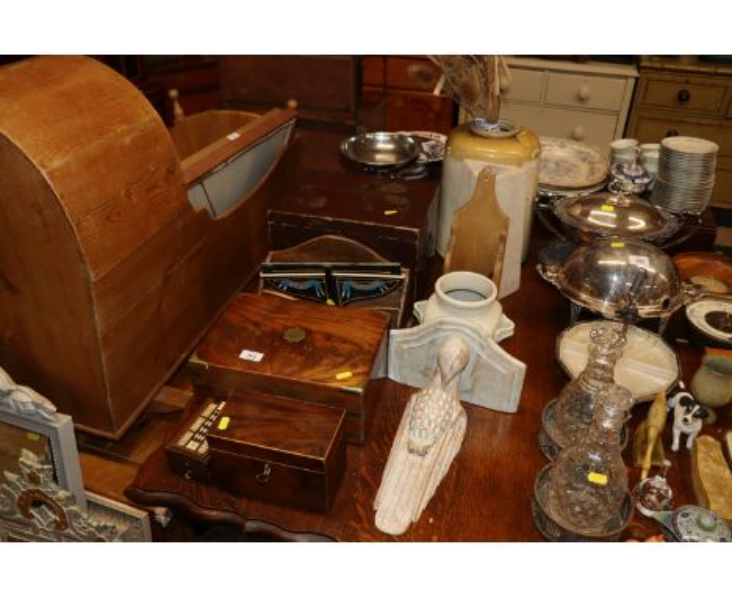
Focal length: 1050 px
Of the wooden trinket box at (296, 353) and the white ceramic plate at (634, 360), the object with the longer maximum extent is the wooden trinket box.
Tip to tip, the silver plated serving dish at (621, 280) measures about 35 cm.
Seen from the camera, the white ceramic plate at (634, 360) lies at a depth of 221 cm.
